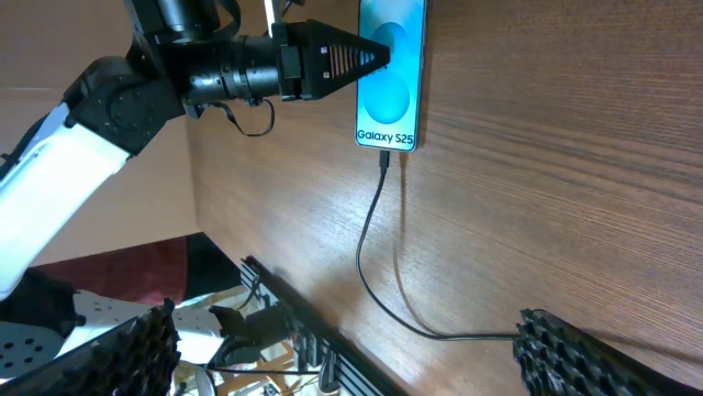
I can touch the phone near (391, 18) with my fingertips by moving 40 mm right, 86 mm up and 315 mm forward.
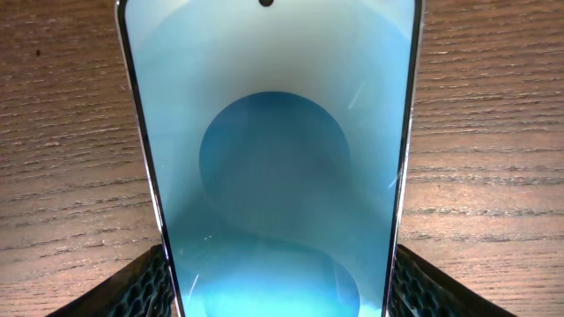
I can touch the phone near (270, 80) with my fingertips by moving 2 mm left, 58 mm up and 4 mm forward.
